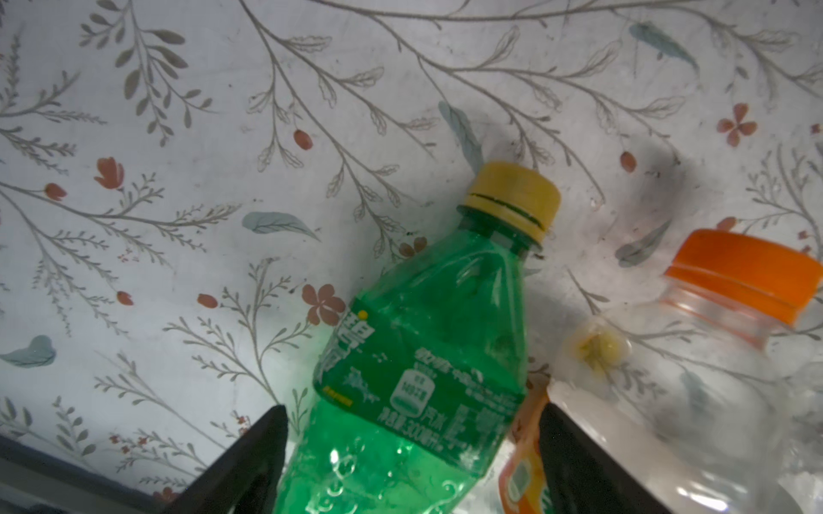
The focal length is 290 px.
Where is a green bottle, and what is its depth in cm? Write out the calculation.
Location: (414, 356)
Opposite edges: (339, 322), (526, 378)
Span in the image = √((526 − 339)² + (378 − 322)²) = 195 px
Actual span ≈ 6.6 cm
Distance = focal length × actual span / span in the image = 290 × 6.6 / 195 = 9.8 cm
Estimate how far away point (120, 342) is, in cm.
13.2
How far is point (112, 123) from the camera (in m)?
0.114
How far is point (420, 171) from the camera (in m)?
0.116
